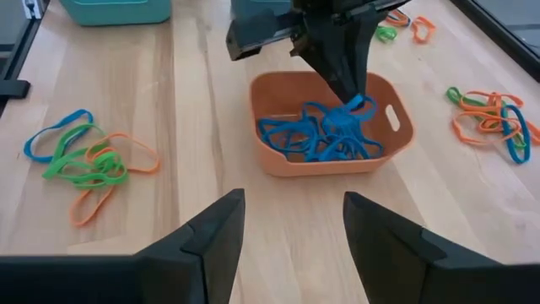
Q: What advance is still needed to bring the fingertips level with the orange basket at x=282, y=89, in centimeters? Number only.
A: 20.9
